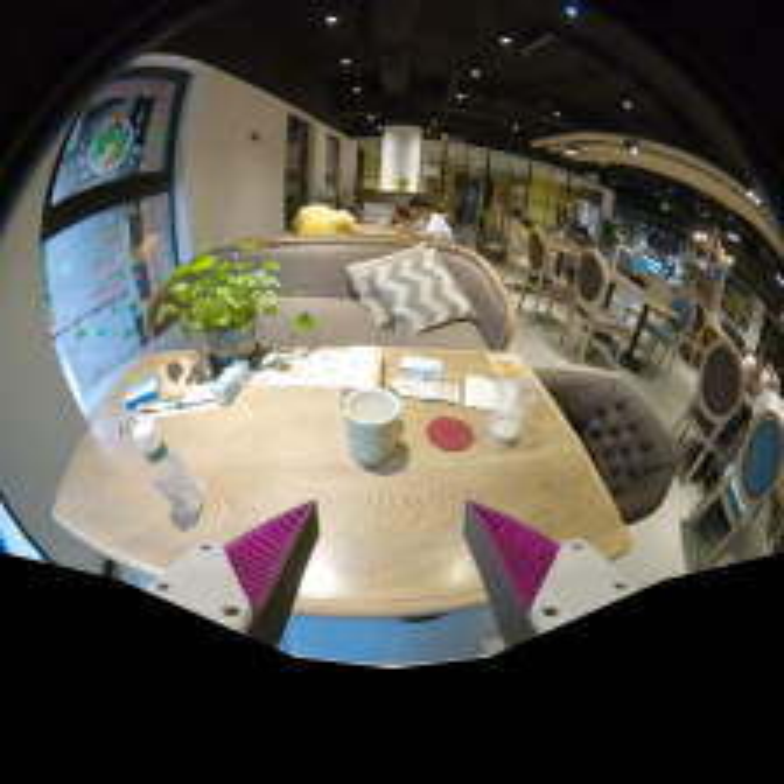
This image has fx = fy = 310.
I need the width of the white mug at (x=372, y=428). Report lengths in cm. About 7.8 centimeters
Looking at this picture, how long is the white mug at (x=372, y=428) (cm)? About 12.4 centimeters
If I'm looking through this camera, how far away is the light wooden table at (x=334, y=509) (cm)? About 41.9 centimeters
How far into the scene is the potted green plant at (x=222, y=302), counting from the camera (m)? About 0.560 meters
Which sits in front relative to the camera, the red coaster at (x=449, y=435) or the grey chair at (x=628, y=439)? The red coaster
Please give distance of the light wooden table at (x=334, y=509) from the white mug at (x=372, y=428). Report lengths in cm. About 13.3 centimeters
